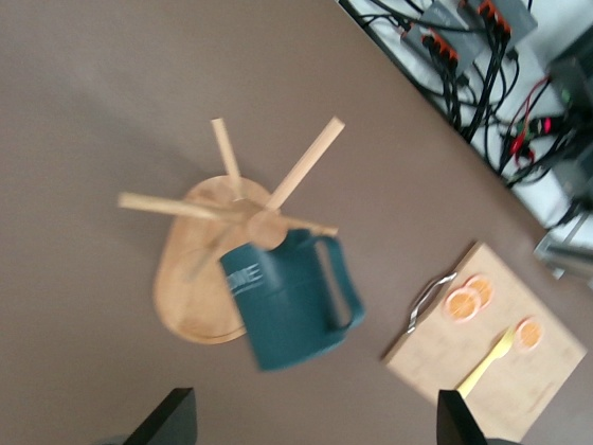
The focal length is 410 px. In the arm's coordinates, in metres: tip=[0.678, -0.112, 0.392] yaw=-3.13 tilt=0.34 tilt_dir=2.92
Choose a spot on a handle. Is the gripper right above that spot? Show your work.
Handle: at (330, 243)
Where the gripper would land: (263, 313)
Error right in the picture ≈ 0.055 m
Error up in the picture ≈ 0.048 m
Picture right, in the arm's axes = (cos(yaw), sin(yaw)) = (cos(-3.13), sin(-3.13)) = (-1.000, -0.012)
Picture up, in the arm's axes = (-sin(yaw), cos(yaw)) = (0.012, -1.000)
Move = error right · picture right + error up · picture up = 0.055 · (-1.000, -0.012) + 0.048 · (0.012, -1.000) = (-0.054, -0.049) m
Goal = tip + move = (0.678, -0.112) + (-0.054, -0.049) = (0.624, -0.161) m
Length of the move = √((-0.054)² + (-0.049)²) = 0.073 m
Lined up (within 0.02 m)? 0.073 ≥ 0.02, so no
